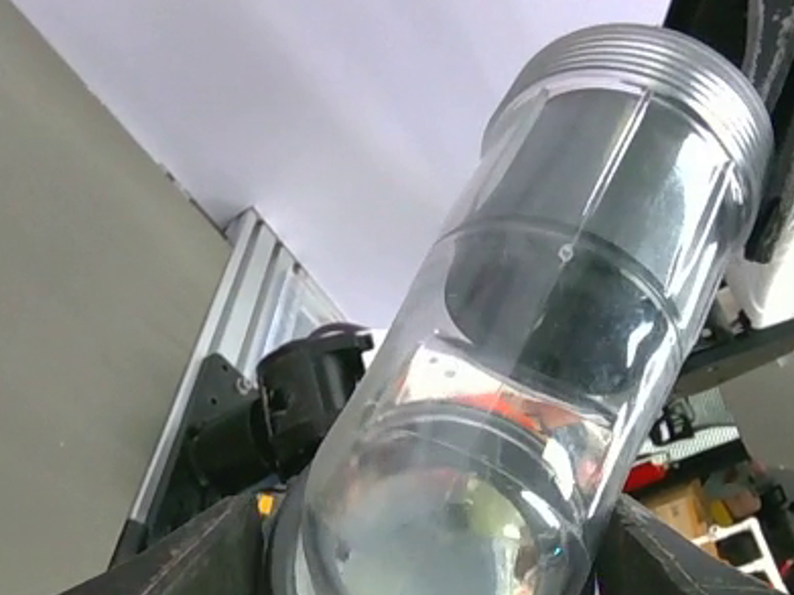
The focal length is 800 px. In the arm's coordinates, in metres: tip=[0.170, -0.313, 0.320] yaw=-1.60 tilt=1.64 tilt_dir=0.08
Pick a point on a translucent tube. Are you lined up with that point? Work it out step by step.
Translucent tube: pixel (464, 482)
Spot straight below the gripper: (423, 513)
Error right in the picture ≈ -0.017 m, after correcting for the viewing angle (in raw pixels, the point is right of the landing spot)
Error up in the picture ≈ -0.014 m, after correcting for the viewing angle (in raw pixels, the point is above the landing spot)
Picture right, in the arm's axes = (cos(yaw), sin(yaw)) = (cos(-1.60), sin(-1.60)) = (-0.029, -1.000)
Picture up, in the arm's axes = (-sin(yaw), cos(yaw)) = (1.000, -0.029)
Move = error right × picture right + error up × picture up = -0.017 × (-0.029, -1.000) + (-0.014) × (1.000, -0.029) = (-0.014, 0.017) m
Goal = tip + move = (0.170, -0.313) + (-0.014, 0.017) = (0.156, -0.296) m
Distance to move = √((-0.014)² + 0.017²) = 0.022 m
Lined up (within 0.02 m)? 0.022 ≥ 0.02, so no
